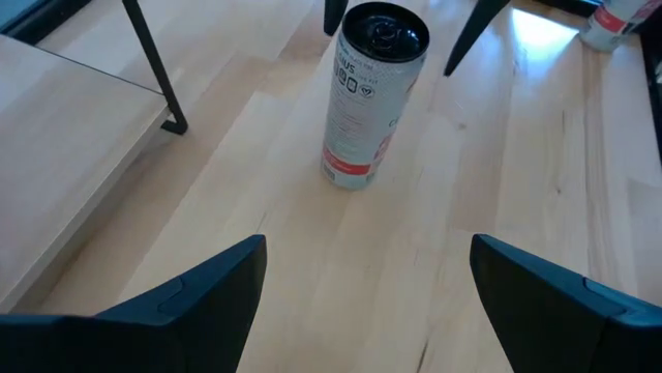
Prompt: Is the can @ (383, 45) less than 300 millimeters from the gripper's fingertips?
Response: Yes.

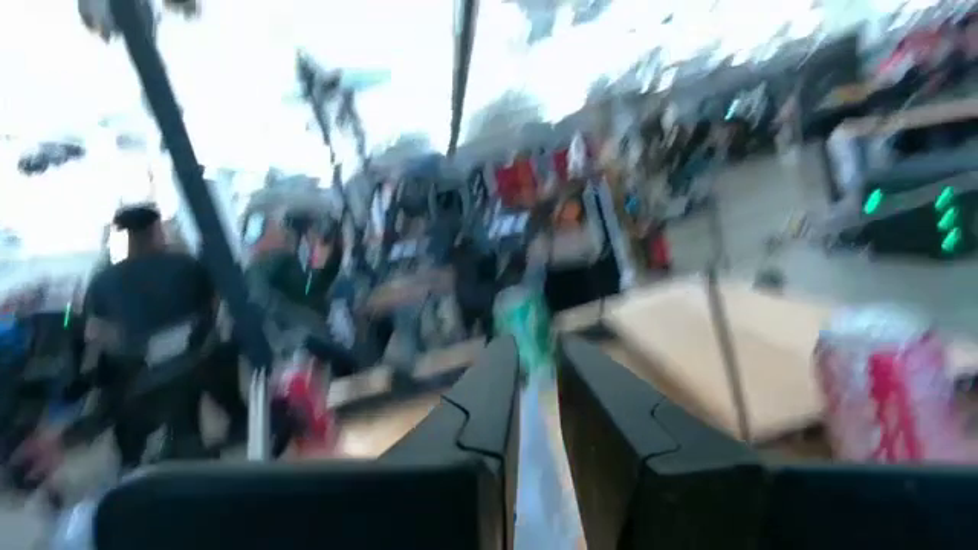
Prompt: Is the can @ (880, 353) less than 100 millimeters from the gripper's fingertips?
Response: No.

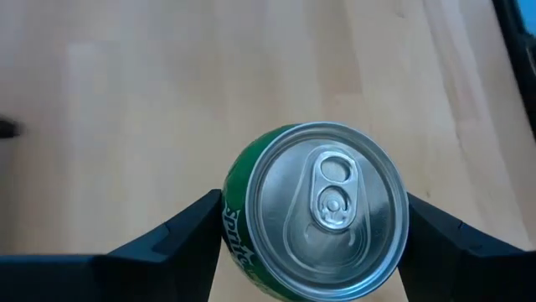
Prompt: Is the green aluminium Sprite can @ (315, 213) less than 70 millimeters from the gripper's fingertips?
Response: Yes.

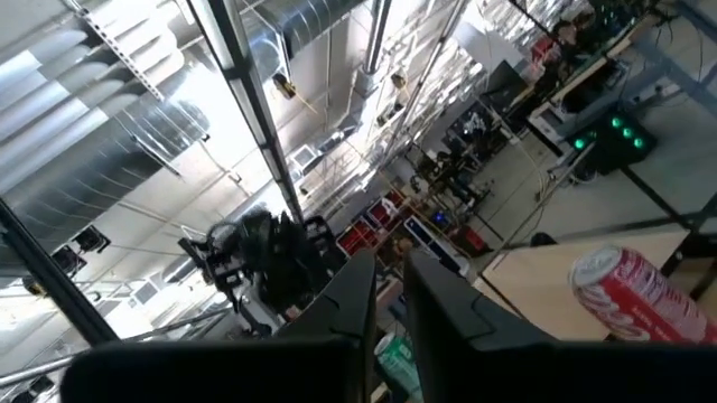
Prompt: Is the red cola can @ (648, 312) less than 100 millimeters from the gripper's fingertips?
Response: No.

